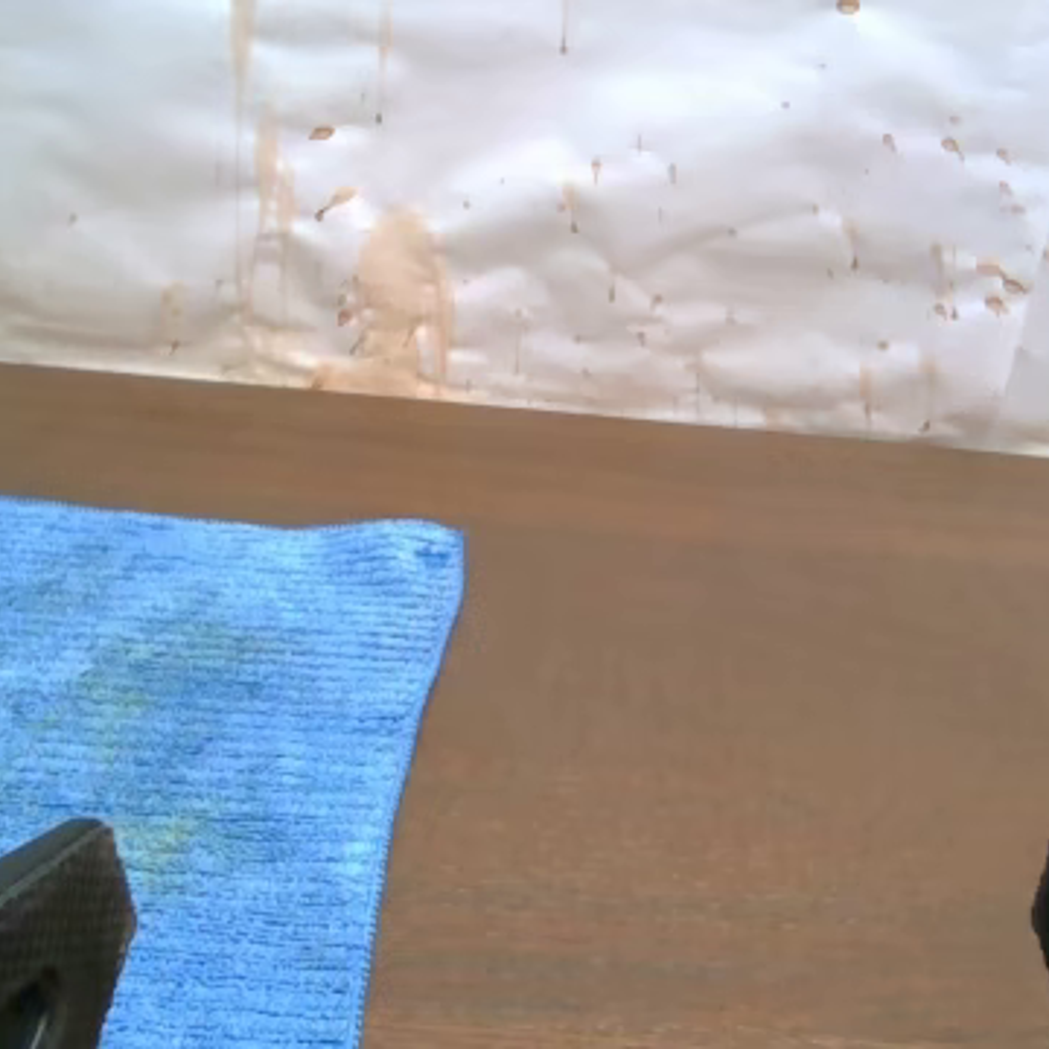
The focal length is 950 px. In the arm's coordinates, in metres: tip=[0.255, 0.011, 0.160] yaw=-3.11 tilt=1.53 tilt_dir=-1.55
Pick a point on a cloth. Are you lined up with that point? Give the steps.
Cloth: at (1, 665)
Where the gripper would land if it went straight down: below the picture
Offset right in the picture ≈ -0.214 m
Offset up in the picture ≈ 0.209 m
Picture right, in the arm's axes = (cos(yaw), sin(yaw)) = (cos(-3.11), sin(-3.11)) = (-1.000, -0.032)
Picture up, in the arm's axes = (-sin(yaw), cos(yaw)) = (0.032, -1.000)
Move = offset right × picture right + offset up × picture up = -0.214 × (-1.000, -0.032) + 0.209 × (0.032, -1.000) = (0.221, -0.202) m
Goal = tip + move = (0.255, 0.011) + (0.221, -0.202) = (0.476, -0.191) m
Length of the move = √(0.221² + (-0.202)²) = 0.299 m
Lined up (within 0.02 m)? 0.299 ≥ 0.02, so no
